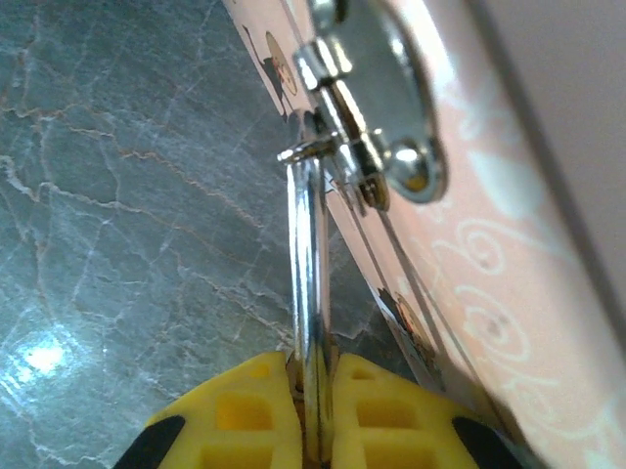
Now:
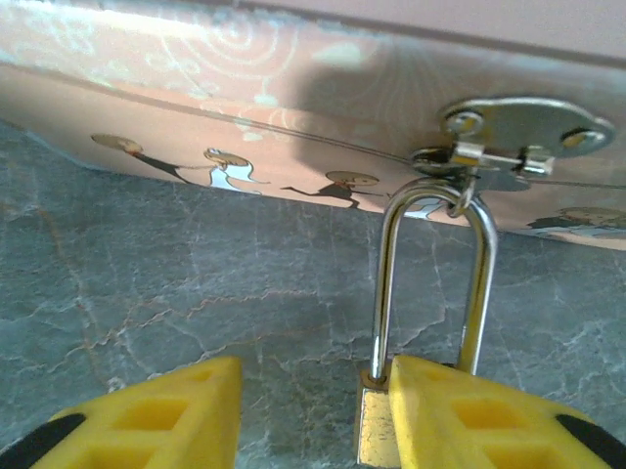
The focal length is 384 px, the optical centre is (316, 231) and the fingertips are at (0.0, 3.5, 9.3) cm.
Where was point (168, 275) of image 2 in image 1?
[135, 101]
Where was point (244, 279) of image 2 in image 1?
[206, 164]
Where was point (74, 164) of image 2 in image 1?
out of view
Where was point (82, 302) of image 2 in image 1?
[26, 58]
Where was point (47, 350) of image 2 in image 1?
out of view
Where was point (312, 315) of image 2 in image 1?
[240, 244]
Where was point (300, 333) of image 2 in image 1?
[218, 253]
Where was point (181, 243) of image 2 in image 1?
[169, 82]
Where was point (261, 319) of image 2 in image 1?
[191, 213]
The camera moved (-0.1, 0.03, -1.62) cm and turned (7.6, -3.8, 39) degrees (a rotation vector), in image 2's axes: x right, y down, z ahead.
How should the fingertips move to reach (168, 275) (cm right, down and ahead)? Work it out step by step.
Same point in image 1: (135, 101)
Lens distortion: small
With the camera's turn undone = (135, 101) rotated by (-7.6, 3.8, -39) degrees = (143, 282)
Shift in x = 143 − 168 = -25 px
Pixels from centre = 143 − 316 = -173 px
Depth = (focal length × move right − pixels from centre × move ahead) / shift = (384 × (-0.1) − (-173) × (-1.62)) / (-25) = (-38.4 − 280.26) / (-25) = -318.66 / (-25) = 12.7 cm
Right of the camera = (x − centre x) × depth / focal length = (168 − 316) × 12.7 / 384 = -4.9 cm
Down from the camera = (y − centre y) × depth / focal length = (275 − 231) × 12.7 / 384 = 1.5 cm
From the fingertips = (right, down, depth) − fingertips = (-4.9, 1.5, 12.7) − (0.0, 3.5, 9.3) = (-4.9, -2.0, 3.4) cm
Between the fingers? no
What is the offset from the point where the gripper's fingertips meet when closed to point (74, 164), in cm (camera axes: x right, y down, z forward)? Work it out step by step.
Same point in image 1: out of view, so can't triangulate
Estimated depth ≈ 13.0 cm
Right of the camera = (x − centre x) × depth / focal length = (74 − 316) × 13.0 / 384 = -8.2 cm
Down from the camera = (y − centre y) × depth / focal length = (164 − 231) × 13.0 / 384 = -2.3 cm
From the fingertips = (right, down, depth) − fingertips = (-8.2, -2.3, 13.0) − (0.0, 3.5, 9.3) = (-8.2, -5.8, 3.7) cm
Between the fingers? no
